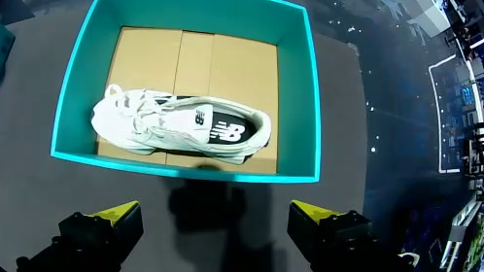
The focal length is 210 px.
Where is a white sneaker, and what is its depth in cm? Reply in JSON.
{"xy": [183, 126], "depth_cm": 27.7}
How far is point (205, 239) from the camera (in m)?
0.355
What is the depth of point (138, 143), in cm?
29.7
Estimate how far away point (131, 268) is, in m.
0.325
